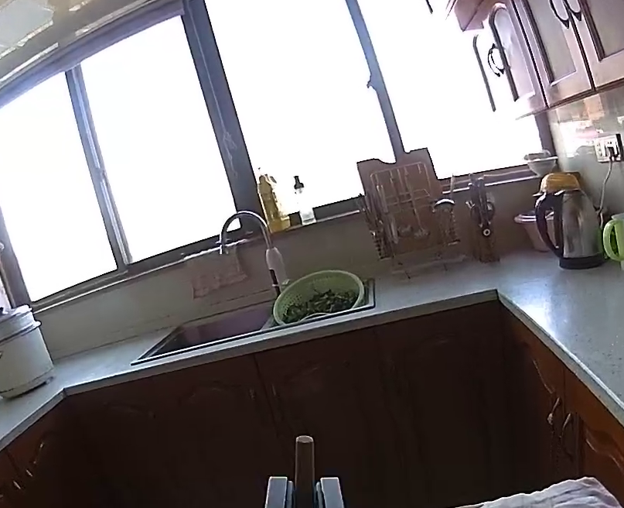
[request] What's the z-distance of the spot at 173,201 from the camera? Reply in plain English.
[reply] About 2.13 meters.
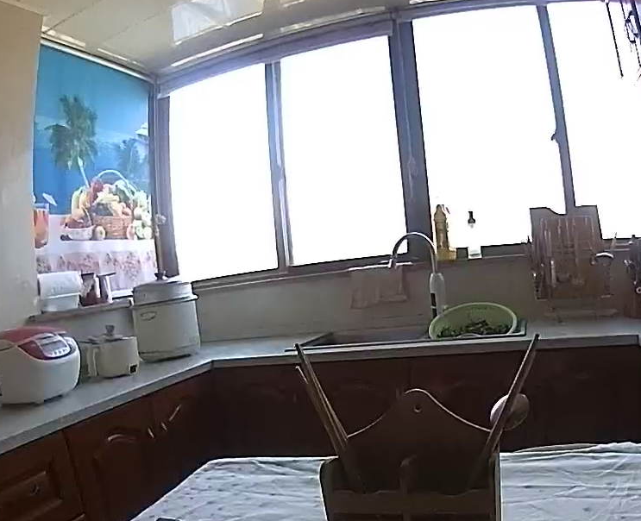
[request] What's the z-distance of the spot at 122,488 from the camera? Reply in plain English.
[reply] About 1.35 meters.
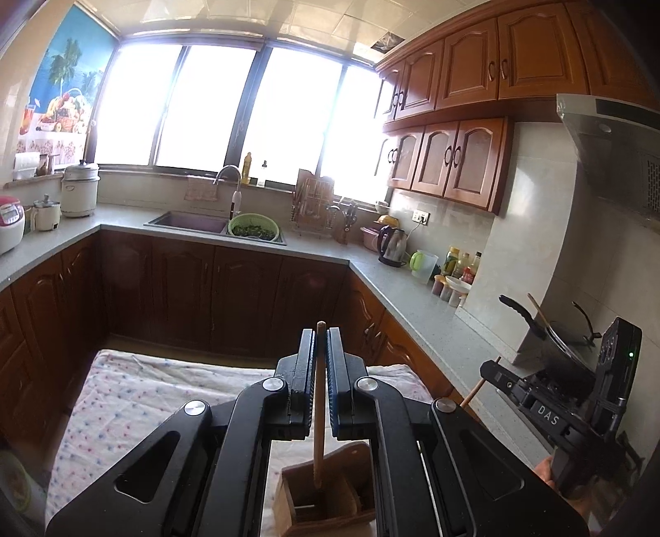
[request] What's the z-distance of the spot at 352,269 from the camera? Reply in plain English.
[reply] About 1.34 meters.
